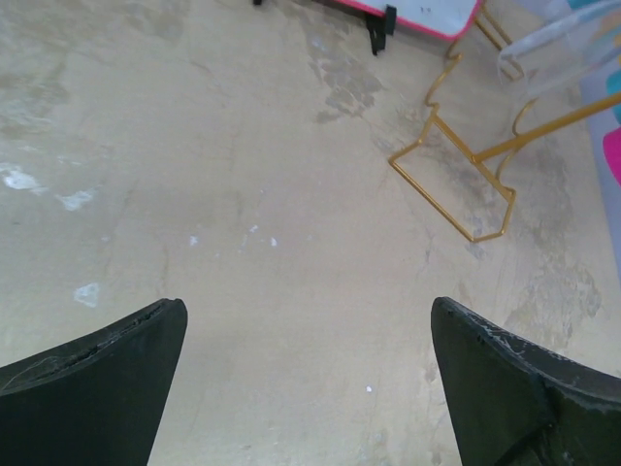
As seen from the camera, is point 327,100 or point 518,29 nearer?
point 327,100

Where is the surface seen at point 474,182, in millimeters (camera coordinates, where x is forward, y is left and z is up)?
(538, -216, 67)

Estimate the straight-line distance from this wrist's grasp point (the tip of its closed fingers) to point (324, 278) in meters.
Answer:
0.248

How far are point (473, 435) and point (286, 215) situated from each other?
0.987 ft

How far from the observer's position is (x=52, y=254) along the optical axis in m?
0.295

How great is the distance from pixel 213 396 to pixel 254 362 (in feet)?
0.133

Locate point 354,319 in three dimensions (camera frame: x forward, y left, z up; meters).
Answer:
(0.400, -0.043, -0.084)

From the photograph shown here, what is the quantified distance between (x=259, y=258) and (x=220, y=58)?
193 mm

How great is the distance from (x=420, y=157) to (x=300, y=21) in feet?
0.672

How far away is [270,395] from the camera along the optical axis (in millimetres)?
344

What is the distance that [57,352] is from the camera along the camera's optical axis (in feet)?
0.310

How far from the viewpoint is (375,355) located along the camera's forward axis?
15.80 inches

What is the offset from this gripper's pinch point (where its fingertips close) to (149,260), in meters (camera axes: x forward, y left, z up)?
(0.176, 0.121, 0.005)

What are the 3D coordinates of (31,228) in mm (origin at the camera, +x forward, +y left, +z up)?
(292, 191, 3)

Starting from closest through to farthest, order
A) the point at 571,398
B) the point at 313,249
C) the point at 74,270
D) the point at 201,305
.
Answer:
the point at 571,398 < the point at 74,270 < the point at 201,305 < the point at 313,249

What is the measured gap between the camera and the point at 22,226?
11.41 inches

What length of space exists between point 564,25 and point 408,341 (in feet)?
1.078

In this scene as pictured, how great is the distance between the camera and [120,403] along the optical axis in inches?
4.05

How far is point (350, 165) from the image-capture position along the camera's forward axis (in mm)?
442

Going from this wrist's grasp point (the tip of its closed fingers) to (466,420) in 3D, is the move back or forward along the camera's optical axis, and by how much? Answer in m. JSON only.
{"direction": "back", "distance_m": 0.038}

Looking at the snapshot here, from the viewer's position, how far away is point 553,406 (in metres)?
0.068

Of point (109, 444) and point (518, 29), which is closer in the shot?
point (109, 444)

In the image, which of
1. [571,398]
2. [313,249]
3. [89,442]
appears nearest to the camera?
[571,398]

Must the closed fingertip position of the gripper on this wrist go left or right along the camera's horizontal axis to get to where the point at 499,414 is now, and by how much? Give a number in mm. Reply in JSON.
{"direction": "right", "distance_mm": 43}

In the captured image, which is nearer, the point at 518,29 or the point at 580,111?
the point at 580,111

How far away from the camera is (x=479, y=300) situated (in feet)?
1.609

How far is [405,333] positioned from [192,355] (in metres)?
0.214
